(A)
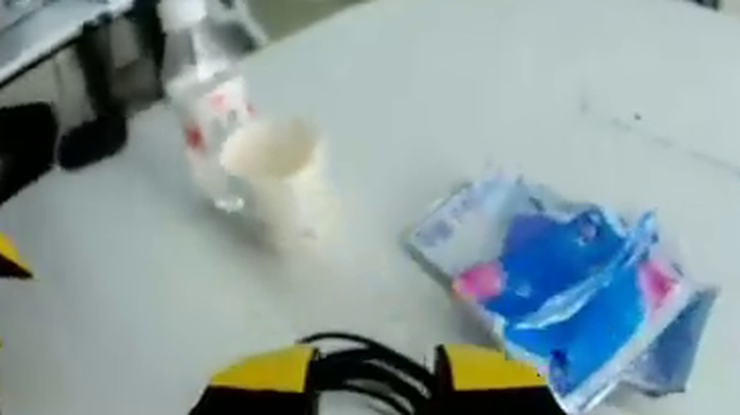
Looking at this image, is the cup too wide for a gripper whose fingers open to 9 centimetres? No
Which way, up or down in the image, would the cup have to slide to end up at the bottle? up
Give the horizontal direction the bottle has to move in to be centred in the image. right
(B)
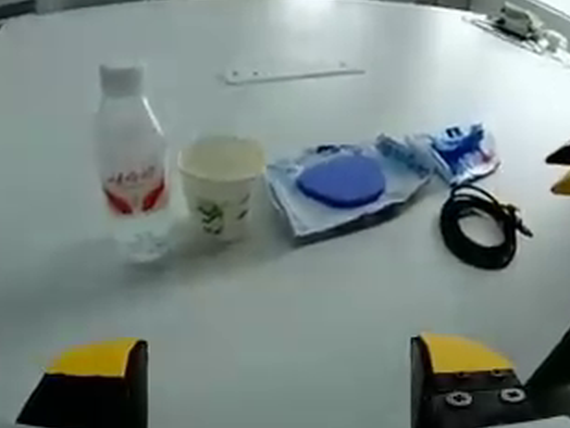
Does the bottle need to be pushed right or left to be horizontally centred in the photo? right
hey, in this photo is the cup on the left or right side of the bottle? right
